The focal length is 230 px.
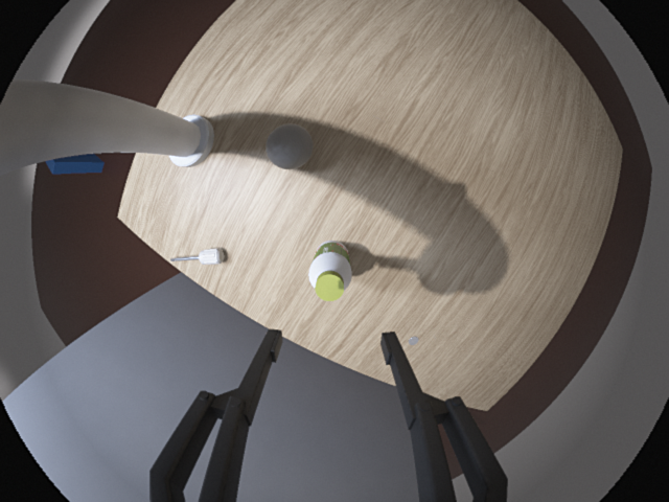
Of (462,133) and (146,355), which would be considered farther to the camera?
(146,355)

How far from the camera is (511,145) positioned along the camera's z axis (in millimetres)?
295

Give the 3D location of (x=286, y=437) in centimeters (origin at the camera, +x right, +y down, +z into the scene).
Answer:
(-13.1, 51.5, 46.8)

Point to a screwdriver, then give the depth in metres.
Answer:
[205,256], 0.325 metres

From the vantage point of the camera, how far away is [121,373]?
32.2 centimetres

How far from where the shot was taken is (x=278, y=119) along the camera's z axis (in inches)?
11.71

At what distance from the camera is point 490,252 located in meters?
0.34

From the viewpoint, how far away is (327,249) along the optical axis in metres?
0.29

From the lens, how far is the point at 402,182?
0.32m

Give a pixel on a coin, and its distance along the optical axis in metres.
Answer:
[413, 340], 0.384 metres

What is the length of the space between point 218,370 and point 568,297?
102.2cm

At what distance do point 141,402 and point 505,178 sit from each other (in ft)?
2.94

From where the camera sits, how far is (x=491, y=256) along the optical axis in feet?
1.14

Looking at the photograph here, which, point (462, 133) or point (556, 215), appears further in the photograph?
point (556, 215)

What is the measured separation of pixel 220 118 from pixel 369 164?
0.838ft

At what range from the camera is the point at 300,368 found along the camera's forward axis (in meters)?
0.77

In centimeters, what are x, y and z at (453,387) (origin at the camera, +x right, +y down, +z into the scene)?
(28.5, 32.8, 42.5)

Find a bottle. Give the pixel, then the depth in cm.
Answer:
(330, 270), 24.1 cm

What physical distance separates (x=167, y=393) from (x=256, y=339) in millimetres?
418

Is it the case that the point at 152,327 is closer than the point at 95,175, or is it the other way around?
the point at 152,327
